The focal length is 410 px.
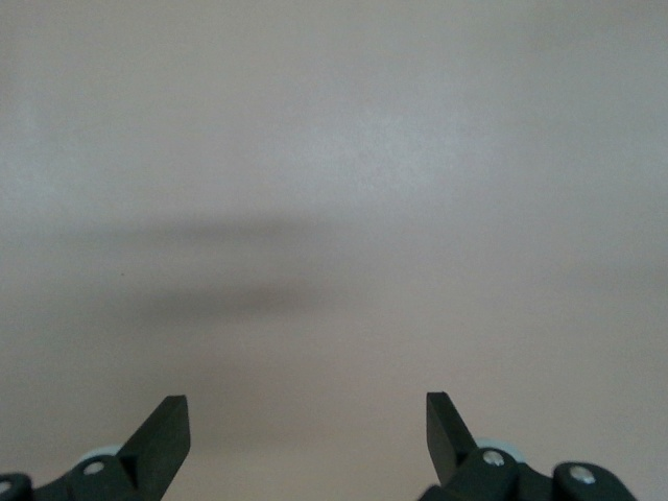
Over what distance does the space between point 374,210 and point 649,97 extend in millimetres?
400

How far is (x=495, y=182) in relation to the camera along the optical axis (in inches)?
21.60

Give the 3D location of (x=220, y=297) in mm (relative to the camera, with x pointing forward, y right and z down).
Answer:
(559, -160, 64)

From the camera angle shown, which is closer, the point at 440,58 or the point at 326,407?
the point at 440,58

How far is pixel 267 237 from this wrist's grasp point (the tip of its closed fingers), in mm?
401

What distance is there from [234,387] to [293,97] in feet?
1.347

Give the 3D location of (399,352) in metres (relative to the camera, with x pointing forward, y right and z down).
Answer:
(0.583, 0.090, 0.145)

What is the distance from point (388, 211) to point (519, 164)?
189mm

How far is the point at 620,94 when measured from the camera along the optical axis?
53.6cm

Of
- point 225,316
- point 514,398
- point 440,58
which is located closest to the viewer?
point 440,58

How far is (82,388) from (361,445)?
16.25 inches

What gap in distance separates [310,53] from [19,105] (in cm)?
37.4

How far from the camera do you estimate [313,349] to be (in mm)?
577

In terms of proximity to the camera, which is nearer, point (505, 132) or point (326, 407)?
point (505, 132)

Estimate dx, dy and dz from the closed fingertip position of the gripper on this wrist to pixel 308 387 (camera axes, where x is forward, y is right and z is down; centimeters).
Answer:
(42.3, -3.0, 13.7)

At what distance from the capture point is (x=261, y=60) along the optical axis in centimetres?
51.0

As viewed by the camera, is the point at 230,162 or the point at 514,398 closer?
the point at 230,162

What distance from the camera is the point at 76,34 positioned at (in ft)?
1.628

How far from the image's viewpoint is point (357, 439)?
60.3 centimetres

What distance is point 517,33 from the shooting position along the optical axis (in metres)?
0.518

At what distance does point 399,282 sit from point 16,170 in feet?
1.729

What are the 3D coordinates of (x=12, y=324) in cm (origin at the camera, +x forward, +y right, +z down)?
(55.2, -44.8, 9.9)

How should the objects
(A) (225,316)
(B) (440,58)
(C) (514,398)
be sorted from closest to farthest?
(B) (440,58) → (A) (225,316) → (C) (514,398)

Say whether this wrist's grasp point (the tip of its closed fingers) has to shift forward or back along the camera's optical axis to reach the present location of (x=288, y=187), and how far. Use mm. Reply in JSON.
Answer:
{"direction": "forward", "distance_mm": 374}

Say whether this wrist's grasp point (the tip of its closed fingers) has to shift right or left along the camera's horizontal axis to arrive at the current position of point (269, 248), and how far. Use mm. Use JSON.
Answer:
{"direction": "left", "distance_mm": 80}

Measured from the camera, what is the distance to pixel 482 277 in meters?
0.570

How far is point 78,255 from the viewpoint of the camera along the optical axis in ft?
1.775
